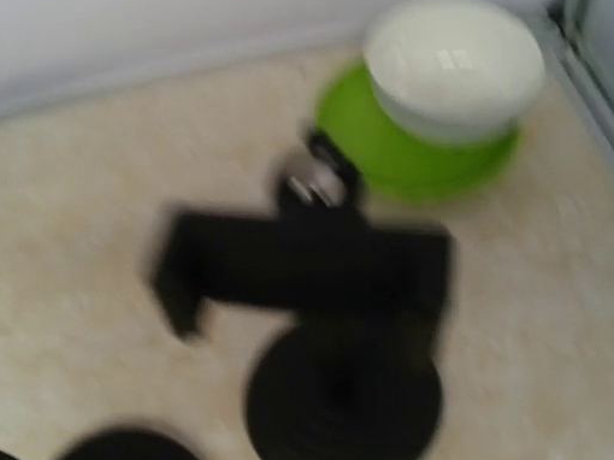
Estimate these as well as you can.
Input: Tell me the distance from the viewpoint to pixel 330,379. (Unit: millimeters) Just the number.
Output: 314
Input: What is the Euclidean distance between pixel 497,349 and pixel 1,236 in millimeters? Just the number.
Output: 364
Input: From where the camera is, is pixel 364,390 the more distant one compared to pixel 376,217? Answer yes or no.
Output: No
